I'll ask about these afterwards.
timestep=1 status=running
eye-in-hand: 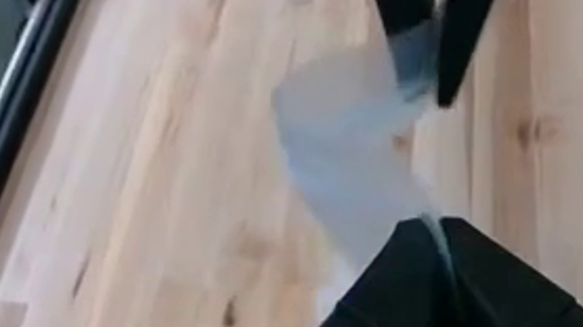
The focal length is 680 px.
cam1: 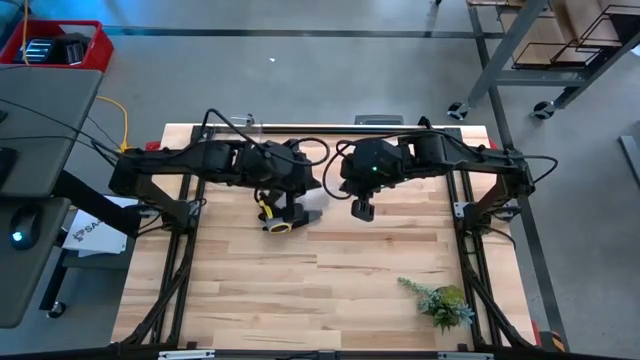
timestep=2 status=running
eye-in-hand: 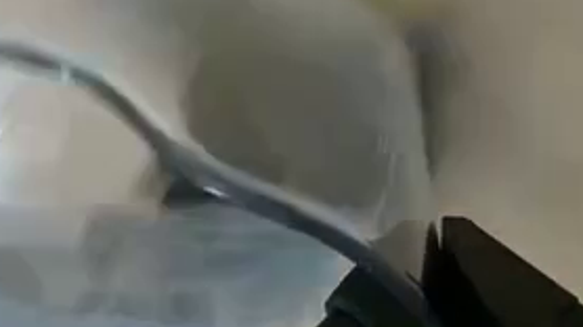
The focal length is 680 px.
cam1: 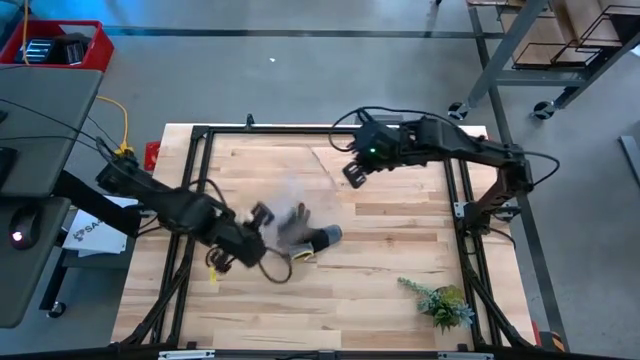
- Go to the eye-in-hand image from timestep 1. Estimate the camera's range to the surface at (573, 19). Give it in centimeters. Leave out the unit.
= 51.6
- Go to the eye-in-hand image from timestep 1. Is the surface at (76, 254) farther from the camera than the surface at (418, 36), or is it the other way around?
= surface at (76, 254)
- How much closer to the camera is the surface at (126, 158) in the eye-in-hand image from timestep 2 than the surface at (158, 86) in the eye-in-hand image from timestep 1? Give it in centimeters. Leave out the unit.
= 33.5
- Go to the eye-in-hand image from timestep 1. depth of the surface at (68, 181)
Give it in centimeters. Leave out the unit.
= 55.4
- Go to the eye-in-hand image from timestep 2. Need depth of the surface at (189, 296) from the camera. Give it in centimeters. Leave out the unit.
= 24.9
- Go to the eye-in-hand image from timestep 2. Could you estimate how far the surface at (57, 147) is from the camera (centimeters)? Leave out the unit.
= 25.1
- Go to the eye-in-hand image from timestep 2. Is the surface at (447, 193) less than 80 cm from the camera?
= yes
